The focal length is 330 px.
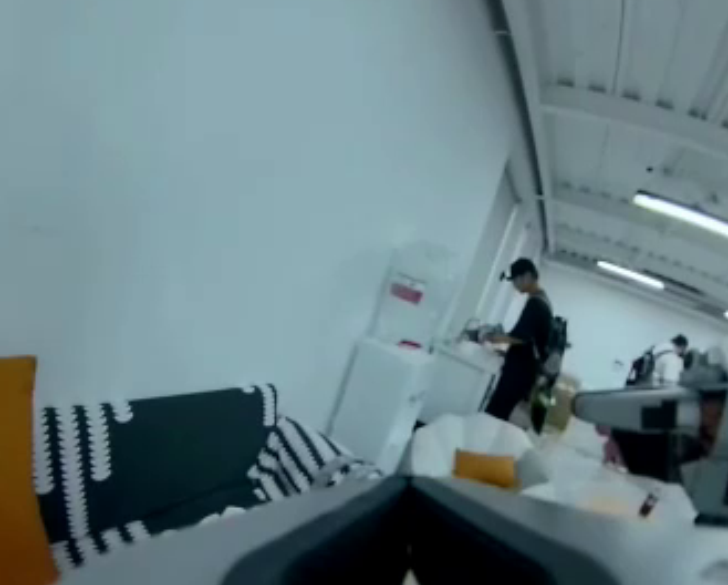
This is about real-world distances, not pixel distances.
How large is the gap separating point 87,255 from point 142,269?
5.02 inches

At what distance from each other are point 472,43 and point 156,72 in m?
1.626

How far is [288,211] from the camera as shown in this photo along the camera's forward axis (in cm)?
99.5

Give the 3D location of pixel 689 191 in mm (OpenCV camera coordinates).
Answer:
(3095, -1044, 2333)

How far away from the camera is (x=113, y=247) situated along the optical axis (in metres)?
0.632

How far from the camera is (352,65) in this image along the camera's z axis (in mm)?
992

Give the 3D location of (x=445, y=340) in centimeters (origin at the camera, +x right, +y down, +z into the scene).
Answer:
(62.2, 36.1, 246.3)

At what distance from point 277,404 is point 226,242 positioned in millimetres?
570

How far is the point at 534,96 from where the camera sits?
81.12 inches

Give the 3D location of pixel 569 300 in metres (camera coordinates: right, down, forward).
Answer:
(3.424, 0.093, 4.978)

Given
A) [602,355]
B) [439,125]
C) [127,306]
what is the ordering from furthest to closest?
[602,355]
[439,125]
[127,306]

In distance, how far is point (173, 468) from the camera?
0.776 meters

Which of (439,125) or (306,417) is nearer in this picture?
(306,417)

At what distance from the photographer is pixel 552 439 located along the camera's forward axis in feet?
11.229

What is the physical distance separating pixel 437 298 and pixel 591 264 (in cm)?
498.8

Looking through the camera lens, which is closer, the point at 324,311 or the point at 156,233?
the point at 156,233

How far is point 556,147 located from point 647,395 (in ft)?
11.619

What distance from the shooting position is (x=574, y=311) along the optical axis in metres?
4.911

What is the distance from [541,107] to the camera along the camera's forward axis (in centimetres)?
214.1

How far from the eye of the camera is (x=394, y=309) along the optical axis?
1.469 meters

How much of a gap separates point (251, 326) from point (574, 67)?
255.6cm

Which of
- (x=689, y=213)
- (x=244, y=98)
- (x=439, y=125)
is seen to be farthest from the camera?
(x=689, y=213)

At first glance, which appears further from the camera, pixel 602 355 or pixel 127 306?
pixel 602 355
